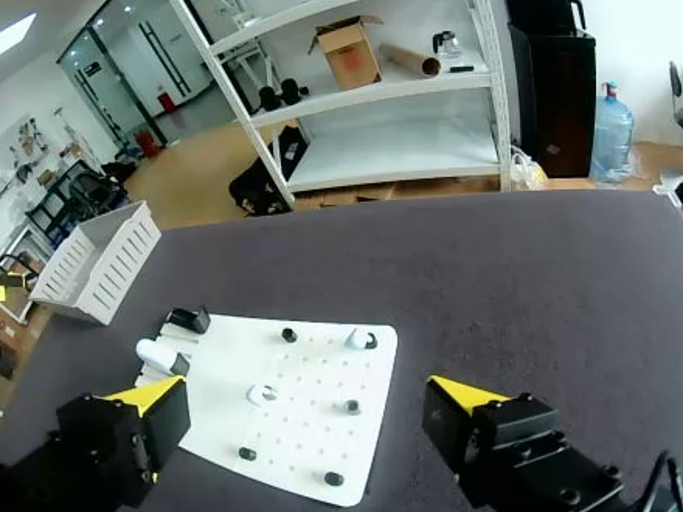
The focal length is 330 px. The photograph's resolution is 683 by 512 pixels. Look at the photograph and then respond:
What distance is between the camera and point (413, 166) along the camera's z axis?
1474mm

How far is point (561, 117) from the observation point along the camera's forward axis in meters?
1.11

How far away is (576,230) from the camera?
289 millimetres

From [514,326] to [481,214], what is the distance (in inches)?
5.69

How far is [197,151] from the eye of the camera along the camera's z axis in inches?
124.43

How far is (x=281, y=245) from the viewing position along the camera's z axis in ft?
1.39

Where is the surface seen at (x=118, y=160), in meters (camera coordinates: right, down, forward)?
(-3.141, -1.414, 3.768)

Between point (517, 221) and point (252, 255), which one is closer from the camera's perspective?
point (517, 221)

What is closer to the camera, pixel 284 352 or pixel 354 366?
pixel 354 366

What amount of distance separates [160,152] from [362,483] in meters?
4.63

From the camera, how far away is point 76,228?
629 millimetres

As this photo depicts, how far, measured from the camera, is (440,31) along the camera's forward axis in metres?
1.26

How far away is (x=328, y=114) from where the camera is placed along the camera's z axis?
183.6cm

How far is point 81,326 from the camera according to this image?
1.527 feet

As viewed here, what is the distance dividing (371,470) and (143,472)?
19.9 cm

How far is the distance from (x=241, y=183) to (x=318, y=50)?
90.7 cm

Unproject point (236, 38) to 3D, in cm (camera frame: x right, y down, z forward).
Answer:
(-41.6, -92.3, 110.4)

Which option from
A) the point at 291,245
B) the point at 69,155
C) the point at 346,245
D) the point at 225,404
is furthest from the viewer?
the point at 69,155

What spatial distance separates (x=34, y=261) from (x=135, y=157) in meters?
2.11

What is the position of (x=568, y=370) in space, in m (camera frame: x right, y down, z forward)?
(0.186, 0.089, 0.207)

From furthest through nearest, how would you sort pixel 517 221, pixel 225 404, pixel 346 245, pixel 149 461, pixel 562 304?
pixel 346 245 > pixel 517 221 > pixel 225 404 > pixel 562 304 > pixel 149 461

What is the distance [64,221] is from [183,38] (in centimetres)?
243.6

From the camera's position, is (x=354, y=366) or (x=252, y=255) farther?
(x=252, y=255)
